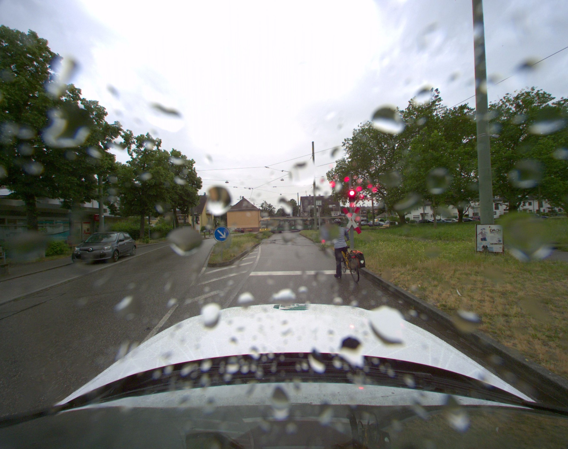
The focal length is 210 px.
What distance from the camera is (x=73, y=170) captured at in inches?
524

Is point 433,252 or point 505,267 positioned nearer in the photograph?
point 505,267

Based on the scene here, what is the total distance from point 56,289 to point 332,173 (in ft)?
34.4

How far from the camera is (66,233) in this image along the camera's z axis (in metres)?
20.3

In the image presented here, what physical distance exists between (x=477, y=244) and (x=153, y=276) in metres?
10.7

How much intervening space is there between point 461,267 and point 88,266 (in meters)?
14.7

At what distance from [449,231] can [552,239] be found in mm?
4466

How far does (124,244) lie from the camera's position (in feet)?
36.8

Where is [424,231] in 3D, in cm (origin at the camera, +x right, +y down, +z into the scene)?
(1055, 66, 1647)

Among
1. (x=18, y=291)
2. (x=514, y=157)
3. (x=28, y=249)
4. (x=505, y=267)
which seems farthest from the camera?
(x=514, y=157)

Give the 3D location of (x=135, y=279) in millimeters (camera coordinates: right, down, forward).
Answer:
(-4935, 1789, 6863)

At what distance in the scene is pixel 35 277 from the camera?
769 centimetres

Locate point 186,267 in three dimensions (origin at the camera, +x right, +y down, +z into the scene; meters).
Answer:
(-3.95, 1.71, 8.29)

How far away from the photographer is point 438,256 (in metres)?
6.74

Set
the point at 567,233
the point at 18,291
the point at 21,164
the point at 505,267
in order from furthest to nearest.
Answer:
the point at 21,164
the point at 567,233
the point at 18,291
the point at 505,267

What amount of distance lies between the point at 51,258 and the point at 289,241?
1541cm

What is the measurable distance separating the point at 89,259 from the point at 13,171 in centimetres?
766

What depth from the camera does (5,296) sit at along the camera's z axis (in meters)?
5.60

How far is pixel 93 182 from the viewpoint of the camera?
15.7 metres

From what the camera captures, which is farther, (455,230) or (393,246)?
(455,230)

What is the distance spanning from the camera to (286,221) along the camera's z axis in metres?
45.0

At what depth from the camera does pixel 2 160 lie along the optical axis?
34.7 ft

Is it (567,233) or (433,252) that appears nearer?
(433,252)
